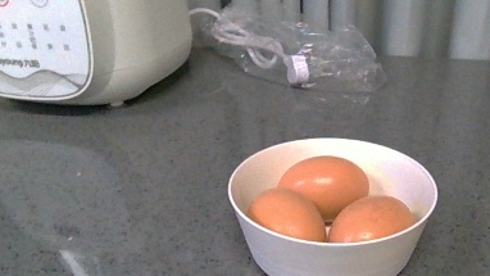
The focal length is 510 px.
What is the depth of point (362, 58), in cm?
56.0
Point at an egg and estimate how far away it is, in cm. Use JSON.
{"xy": [376, 217], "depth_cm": 26.5}
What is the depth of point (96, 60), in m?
0.45
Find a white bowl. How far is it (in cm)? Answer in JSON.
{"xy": [335, 270], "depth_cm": 25.4}
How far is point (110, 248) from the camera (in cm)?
31.3
